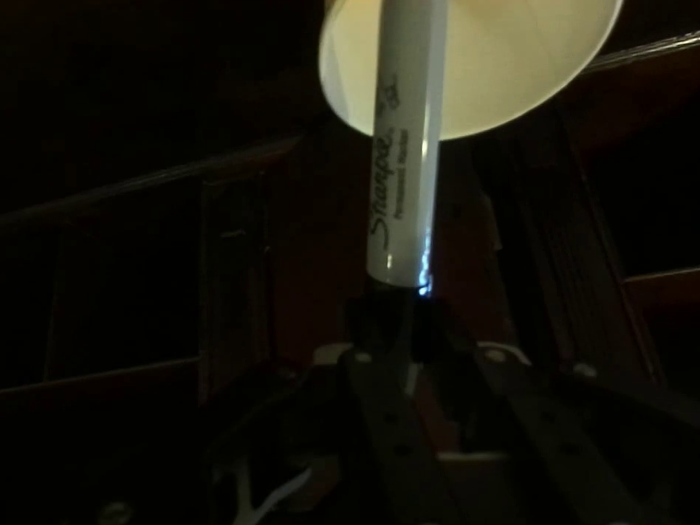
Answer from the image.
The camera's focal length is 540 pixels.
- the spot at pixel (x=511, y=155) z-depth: 35.2 cm
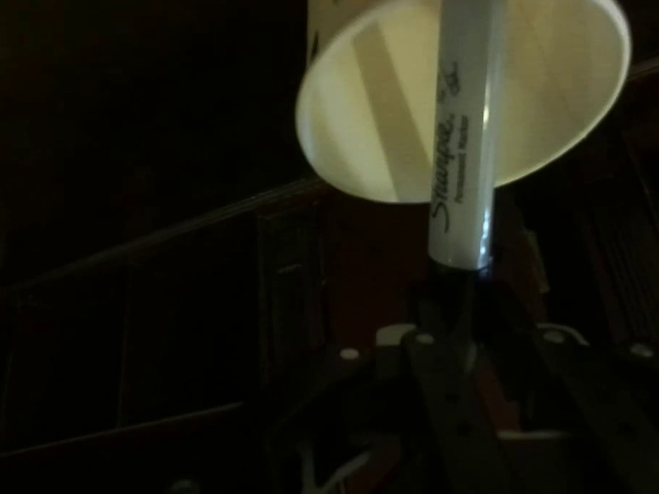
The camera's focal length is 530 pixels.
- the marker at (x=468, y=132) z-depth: 14.0 cm
